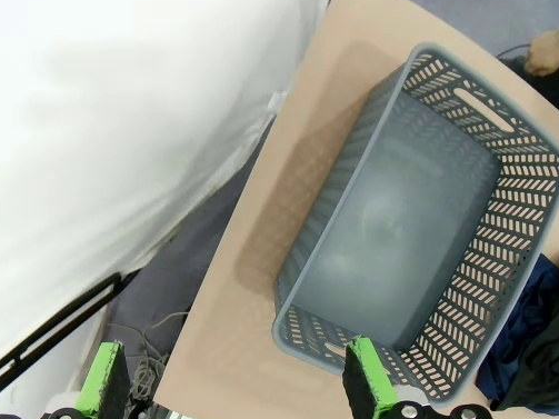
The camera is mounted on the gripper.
Give me the depth of the spot at (347,248). Give it in inches. Just the number. -> 18.3
How far from the camera would you say the spot at (355,311) is (inches)? Just the number. -> 18.6
camera to the spot at (307,165) distance pls
Give it in inches. Just the number. -> 17.7
Check: the spot at (271,231) nearer than 42 in to camera? (Y/N) -> Y.
distance camera the spot at (325,388)
Give it in inches. Just the number. -> 19.0
So how far away from us is the spot at (405,277) in this picture (inches)? Just the number. -> 18.7
Give me the depth of the spot at (543,265). Give it in inches. Just the number. -> 19.1
